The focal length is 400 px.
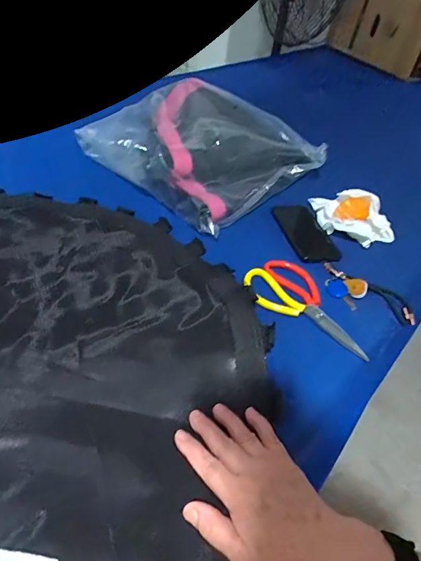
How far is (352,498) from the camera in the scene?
1093mm

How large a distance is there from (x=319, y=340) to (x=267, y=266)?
15.3 centimetres

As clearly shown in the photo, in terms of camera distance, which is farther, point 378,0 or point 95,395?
point 378,0

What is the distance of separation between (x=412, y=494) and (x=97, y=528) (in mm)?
1065

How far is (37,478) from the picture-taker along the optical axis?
393 millimetres

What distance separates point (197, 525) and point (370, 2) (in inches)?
79.06

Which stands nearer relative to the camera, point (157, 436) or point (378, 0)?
point (157, 436)

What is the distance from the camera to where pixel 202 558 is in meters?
0.359

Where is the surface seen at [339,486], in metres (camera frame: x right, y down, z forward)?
(0.356, 0.570, 1.110)

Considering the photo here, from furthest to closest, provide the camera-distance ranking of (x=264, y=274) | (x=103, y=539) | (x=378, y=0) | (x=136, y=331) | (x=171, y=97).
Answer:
1. (x=378, y=0)
2. (x=171, y=97)
3. (x=264, y=274)
4. (x=136, y=331)
5. (x=103, y=539)

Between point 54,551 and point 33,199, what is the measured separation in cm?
56.3

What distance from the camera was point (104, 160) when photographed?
814mm

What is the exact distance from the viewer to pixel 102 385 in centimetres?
46.7

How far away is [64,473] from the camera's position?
39.9 cm

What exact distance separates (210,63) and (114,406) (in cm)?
182.0

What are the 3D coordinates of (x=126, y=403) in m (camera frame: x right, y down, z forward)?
(-0.096, 0.139, 0.456)

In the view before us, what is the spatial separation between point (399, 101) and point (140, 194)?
2.914 ft

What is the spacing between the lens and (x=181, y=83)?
38.17 inches

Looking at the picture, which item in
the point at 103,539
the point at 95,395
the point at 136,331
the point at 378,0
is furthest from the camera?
the point at 378,0

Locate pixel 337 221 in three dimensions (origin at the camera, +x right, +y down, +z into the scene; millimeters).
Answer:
(235, -109, 746)

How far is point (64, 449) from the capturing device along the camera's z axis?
0.415 metres

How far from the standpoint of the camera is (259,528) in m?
0.343
